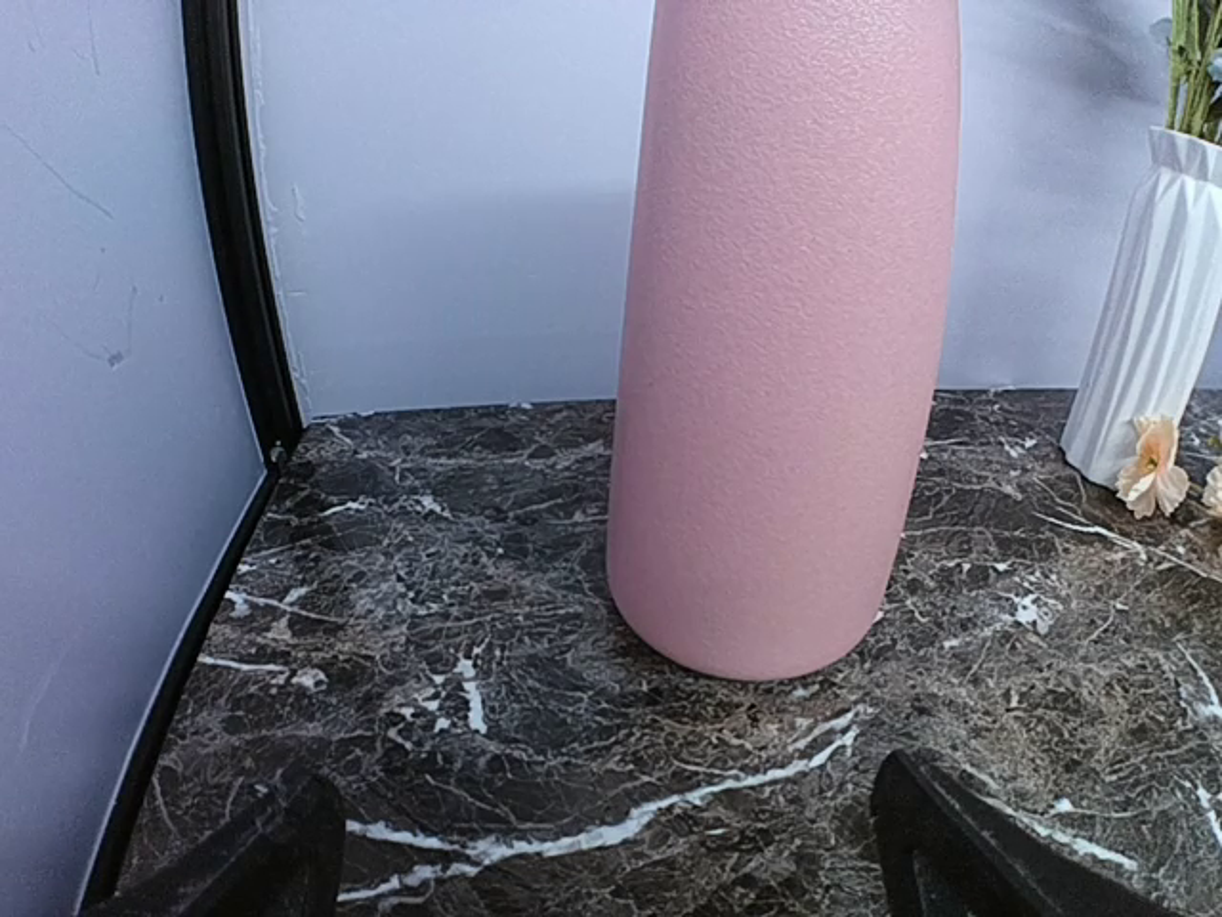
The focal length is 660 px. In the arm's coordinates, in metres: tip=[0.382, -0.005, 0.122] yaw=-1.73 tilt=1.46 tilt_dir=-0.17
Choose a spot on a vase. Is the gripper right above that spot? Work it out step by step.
Vase: pixel (795, 220)
Going straight down, the gripper lands: below the picture
Gap right in the picture ≈ 0.049 m
Gap up in the picture ≈ 0.115 m
Picture right, in the arm's axes = (cos(yaw), sin(yaw)) = (cos(-1.73), sin(-1.73)) = (-0.159, -0.987)
Picture up, in the arm's axes = (-sin(yaw), cos(yaw)) = (0.987, -0.159)
Move = gap right × picture right + gap up × picture up = 0.049 × (-0.159, -0.987) + 0.115 × (0.987, -0.159) = (0.106, -0.067) m
Goal = tip + move = (0.382, -0.005) + (0.106, -0.067) = (0.488, -0.072) m
Length of the move = √(0.106² + (-0.067)²) = 0.125 m
Lined up (within 0.02 m)? 0.125 ≥ 0.02, so no
